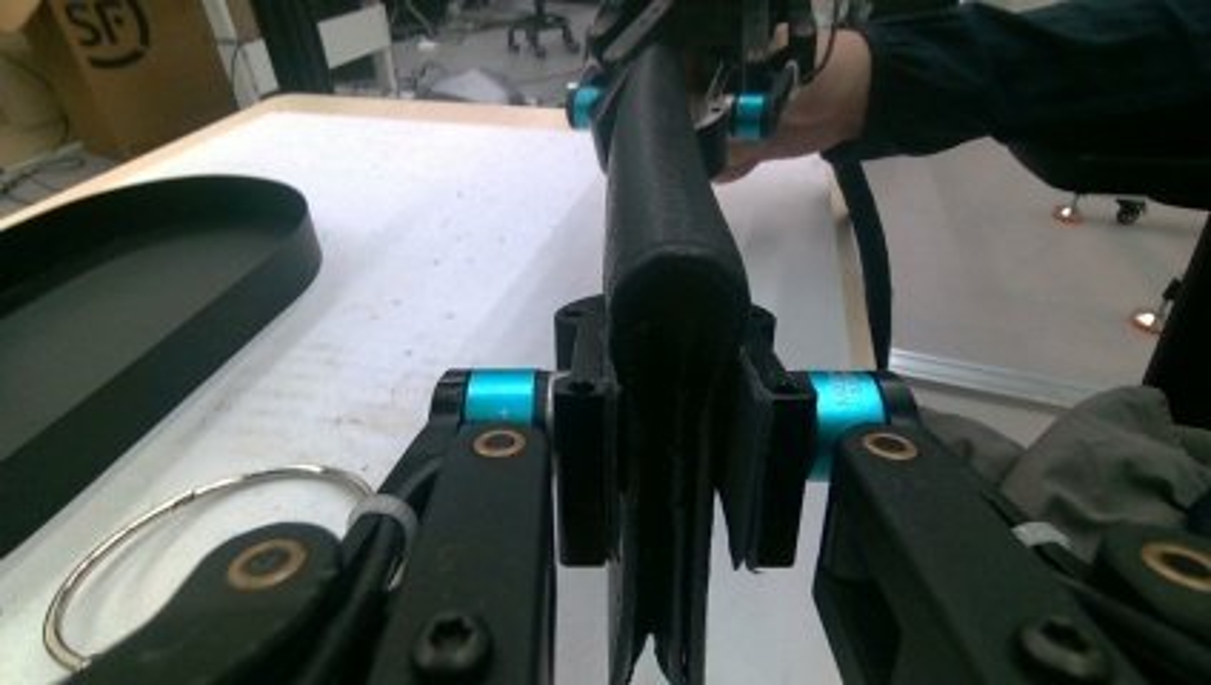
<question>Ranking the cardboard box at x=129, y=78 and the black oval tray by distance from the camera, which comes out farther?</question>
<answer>the cardboard box</answer>
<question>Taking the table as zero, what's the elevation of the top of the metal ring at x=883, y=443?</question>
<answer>approximately 114 millimetres</answer>
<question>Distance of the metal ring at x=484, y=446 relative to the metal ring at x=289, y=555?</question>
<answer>approximately 27 millimetres</answer>
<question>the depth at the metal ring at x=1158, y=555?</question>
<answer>approximately 66 millimetres</answer>
